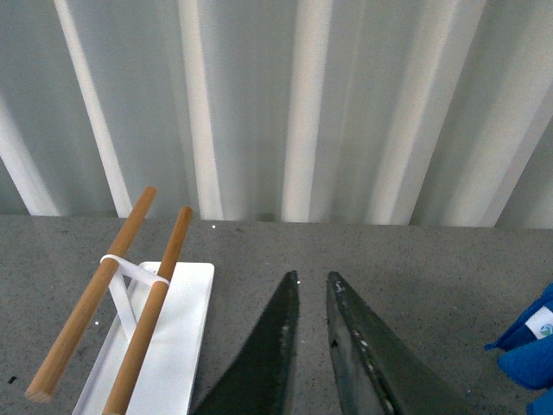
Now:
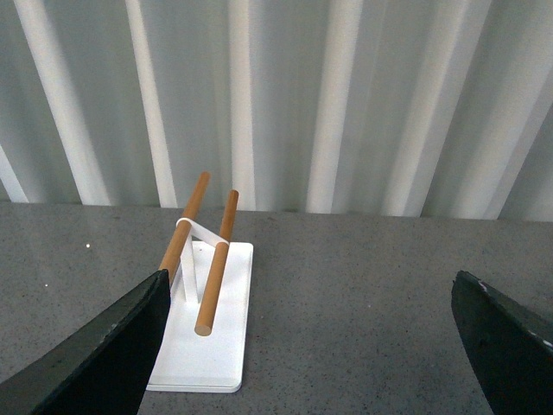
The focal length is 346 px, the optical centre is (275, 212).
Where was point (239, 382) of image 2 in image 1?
out of view
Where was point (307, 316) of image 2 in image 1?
hidden
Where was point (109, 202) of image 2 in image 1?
[57, 212]
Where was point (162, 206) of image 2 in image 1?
[119, 215]
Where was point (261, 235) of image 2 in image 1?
[226, 251]
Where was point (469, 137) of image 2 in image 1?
[465, 136]
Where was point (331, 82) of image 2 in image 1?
[302, 76]
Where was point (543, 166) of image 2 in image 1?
[547, 168]
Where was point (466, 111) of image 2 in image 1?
[461, 108]
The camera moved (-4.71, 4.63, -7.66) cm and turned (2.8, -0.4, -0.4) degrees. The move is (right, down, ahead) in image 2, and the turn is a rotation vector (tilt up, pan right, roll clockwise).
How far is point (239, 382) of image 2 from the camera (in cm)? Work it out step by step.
In image 1: out of view, so can't triangulate
Depth ~ 36.8 cm
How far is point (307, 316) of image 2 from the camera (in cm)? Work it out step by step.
In image 1: hidden, so can't triangulate
Depth ~ 45.9 cm
